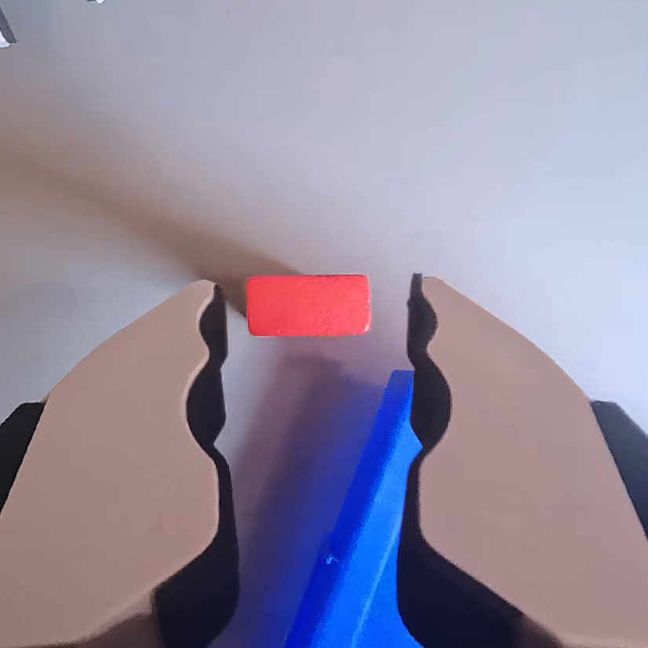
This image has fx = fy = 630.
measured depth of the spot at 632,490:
0.079 m
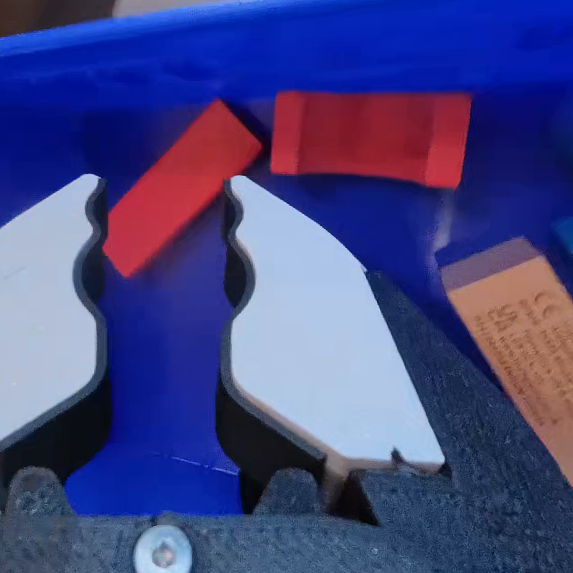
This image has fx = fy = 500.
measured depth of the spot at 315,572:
0.055 m
